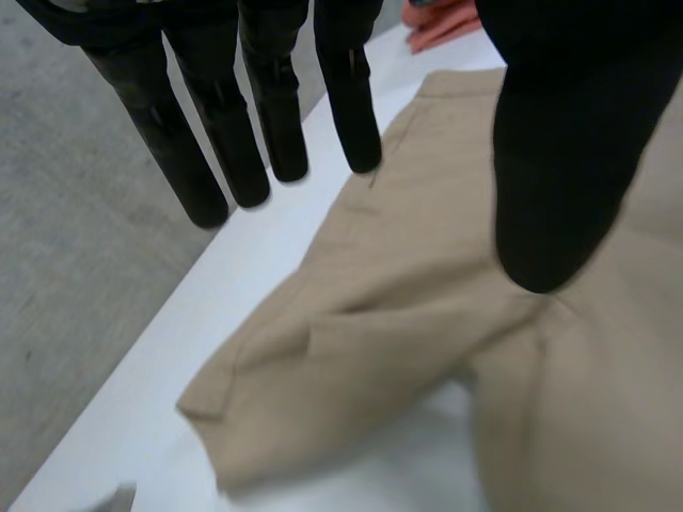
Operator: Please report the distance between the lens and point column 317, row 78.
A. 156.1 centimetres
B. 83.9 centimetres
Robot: B.
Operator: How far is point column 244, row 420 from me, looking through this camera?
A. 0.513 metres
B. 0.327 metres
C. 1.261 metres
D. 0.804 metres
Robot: B.
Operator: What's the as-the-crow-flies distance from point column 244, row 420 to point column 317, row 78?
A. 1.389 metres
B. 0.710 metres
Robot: B.
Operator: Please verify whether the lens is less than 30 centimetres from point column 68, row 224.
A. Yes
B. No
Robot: B.
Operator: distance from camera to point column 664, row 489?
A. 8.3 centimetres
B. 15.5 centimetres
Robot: B.
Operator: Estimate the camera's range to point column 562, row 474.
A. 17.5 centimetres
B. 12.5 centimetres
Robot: A.
